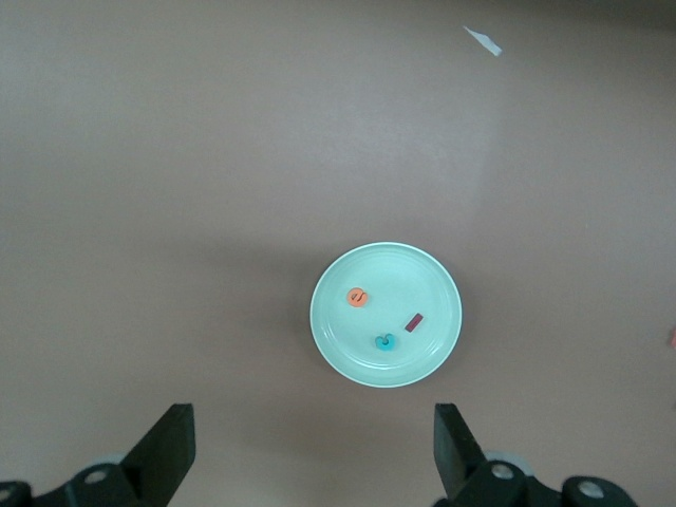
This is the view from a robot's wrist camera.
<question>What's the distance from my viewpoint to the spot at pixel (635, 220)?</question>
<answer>52.5 centimeters</answer>
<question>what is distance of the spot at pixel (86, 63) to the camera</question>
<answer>52.5 centimeters</answer>
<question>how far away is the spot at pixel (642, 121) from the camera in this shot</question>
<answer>50.6 centimeters</answer>
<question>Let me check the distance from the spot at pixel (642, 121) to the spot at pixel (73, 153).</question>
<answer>73.8 centimeters</answer>
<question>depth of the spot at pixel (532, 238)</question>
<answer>53.5 centimeters</answer>
